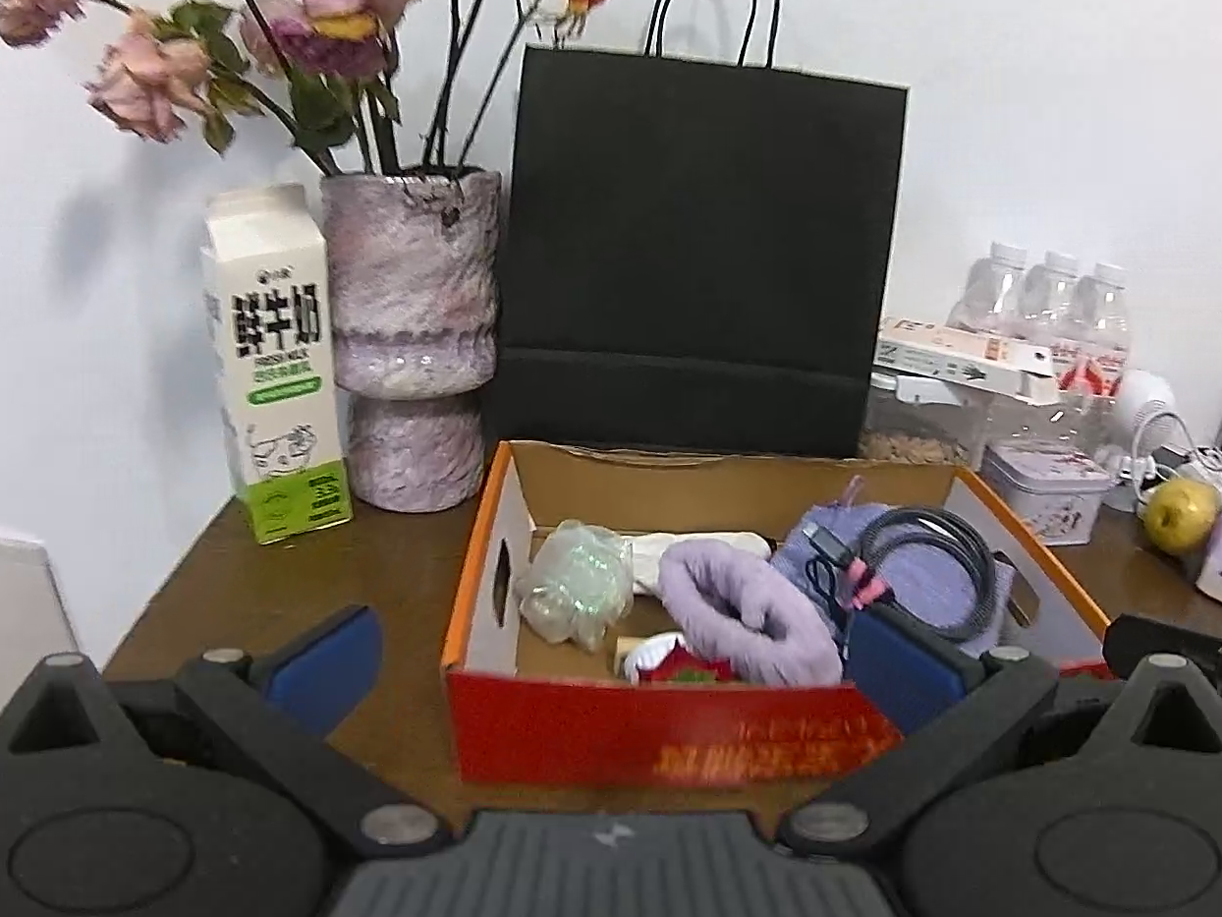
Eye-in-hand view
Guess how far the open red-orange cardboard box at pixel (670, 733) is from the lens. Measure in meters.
0.28 m.
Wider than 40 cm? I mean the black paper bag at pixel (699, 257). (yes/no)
No.
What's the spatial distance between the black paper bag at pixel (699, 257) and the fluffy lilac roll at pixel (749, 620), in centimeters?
24 cm.
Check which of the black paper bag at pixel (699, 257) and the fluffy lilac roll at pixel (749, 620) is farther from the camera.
The black paper bag.
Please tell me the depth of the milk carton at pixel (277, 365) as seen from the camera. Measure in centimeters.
43 cm.
